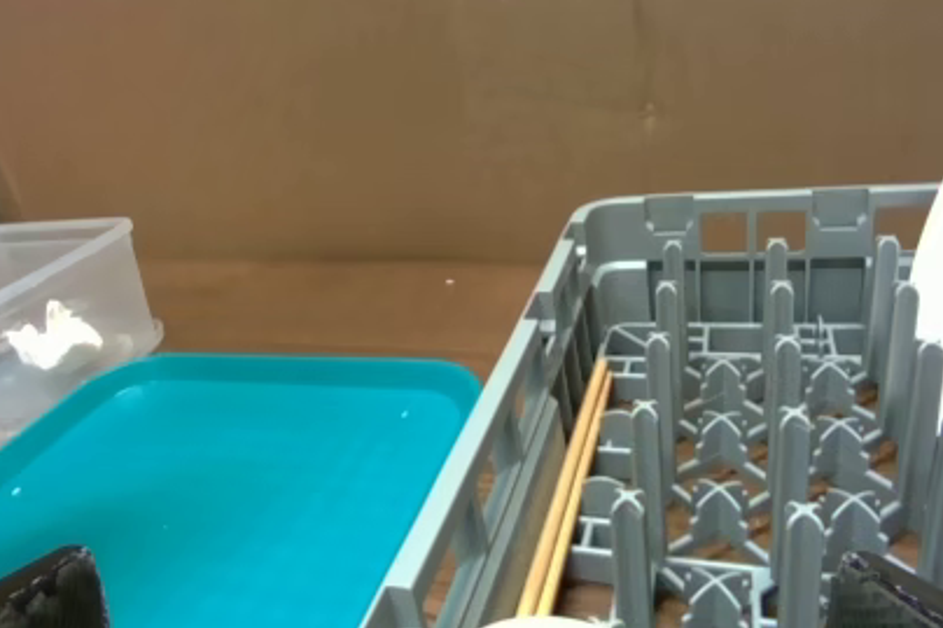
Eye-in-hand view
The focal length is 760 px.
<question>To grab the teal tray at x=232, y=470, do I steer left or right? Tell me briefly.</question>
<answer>Measured against the claw, the teal tray lies left.</answer>
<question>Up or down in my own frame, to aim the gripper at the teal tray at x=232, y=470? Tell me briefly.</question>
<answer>Go down.</answer>
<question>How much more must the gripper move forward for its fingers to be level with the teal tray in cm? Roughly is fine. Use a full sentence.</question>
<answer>The gripper's remaining advance to be level with the teal tray is 29 cm.</answer>
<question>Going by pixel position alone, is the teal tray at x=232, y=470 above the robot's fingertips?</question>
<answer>Yes.</answer>
